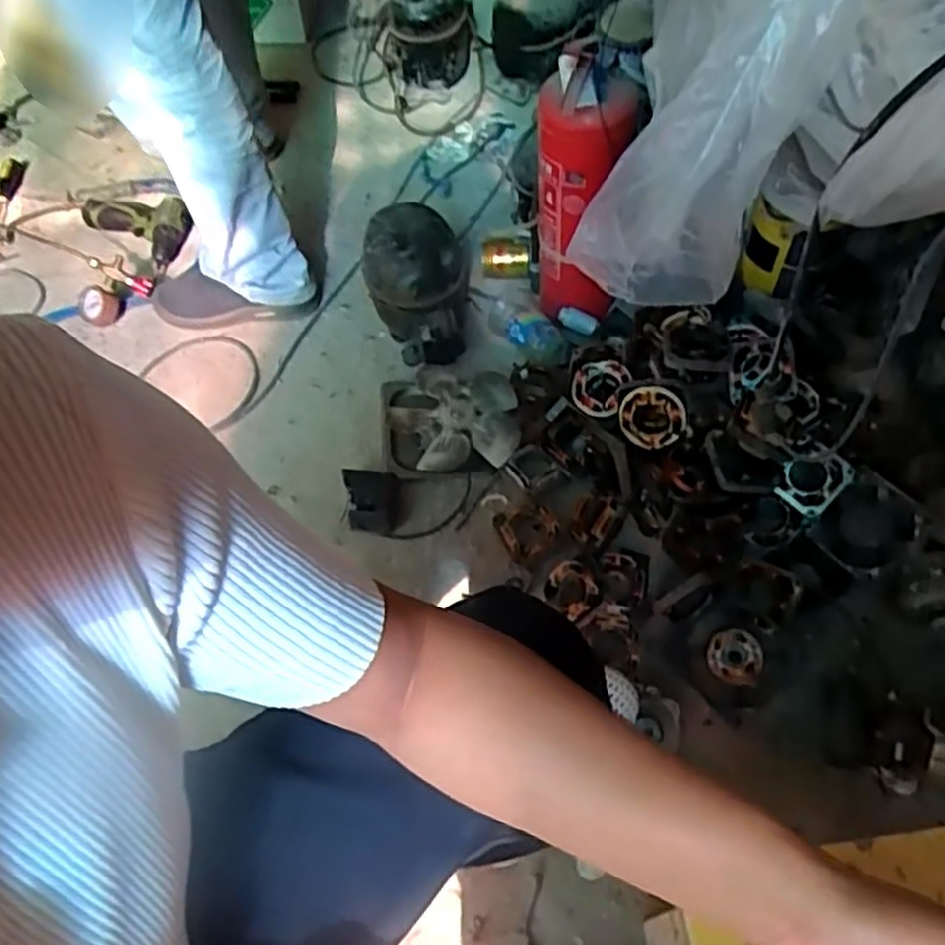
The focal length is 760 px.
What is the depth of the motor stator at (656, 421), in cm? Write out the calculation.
Edge pixels: (618, 418), (687, 418)
True span ~ 8.7 cm
Span in pixels = 687 - 618 = 69 px
Depth = focal length * true span / span in pixels = 760 * 8.7 / 69 = 95.8 cm
